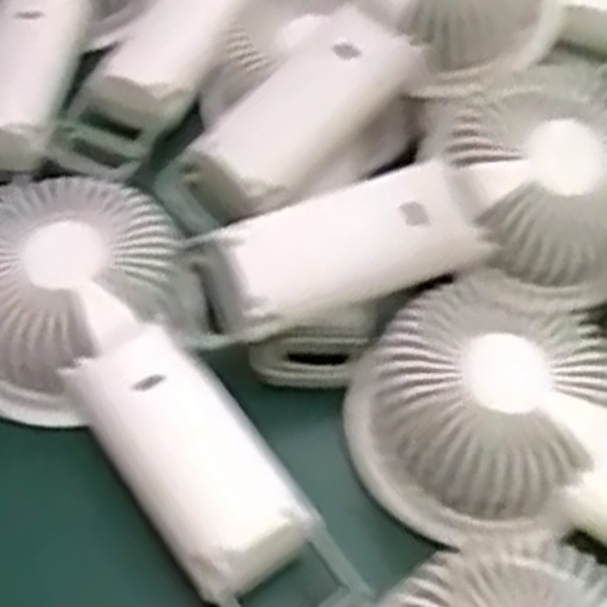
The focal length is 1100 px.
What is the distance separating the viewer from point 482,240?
0.38 meters

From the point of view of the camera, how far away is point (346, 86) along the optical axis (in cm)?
40.6

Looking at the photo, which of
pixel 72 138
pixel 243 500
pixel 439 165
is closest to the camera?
pixel 243 500

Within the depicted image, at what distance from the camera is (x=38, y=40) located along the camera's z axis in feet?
1.53

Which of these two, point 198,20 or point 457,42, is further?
point 198,20

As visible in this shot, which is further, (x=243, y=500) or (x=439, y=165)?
(x=439, y=165)

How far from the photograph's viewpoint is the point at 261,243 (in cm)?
37.4

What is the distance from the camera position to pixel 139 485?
0.36 m

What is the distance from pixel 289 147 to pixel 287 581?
0.496 ft

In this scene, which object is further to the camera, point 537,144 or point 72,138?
point 72,138

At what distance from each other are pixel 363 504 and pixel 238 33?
0.645 feet

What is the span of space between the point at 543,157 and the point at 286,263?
0.315 feet

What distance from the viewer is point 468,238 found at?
38.0cm

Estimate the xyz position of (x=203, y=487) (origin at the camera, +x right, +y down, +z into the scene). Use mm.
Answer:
(-31, 56, 352)

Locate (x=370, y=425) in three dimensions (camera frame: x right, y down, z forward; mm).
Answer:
(23, 41, 384)

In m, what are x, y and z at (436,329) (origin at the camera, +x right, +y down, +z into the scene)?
(0.044, 0.008, 0.366)

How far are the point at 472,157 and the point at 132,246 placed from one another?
12.5 cm

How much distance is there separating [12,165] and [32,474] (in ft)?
0.41

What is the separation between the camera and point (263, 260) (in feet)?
1.22

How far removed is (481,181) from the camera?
37.7 centimetres

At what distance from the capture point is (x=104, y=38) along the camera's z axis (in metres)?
0.48

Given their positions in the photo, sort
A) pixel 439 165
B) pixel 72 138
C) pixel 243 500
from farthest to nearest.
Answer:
pixel 72 138 > pixel 439 165 > pixel 243 500

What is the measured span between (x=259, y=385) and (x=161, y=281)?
5.3 cm
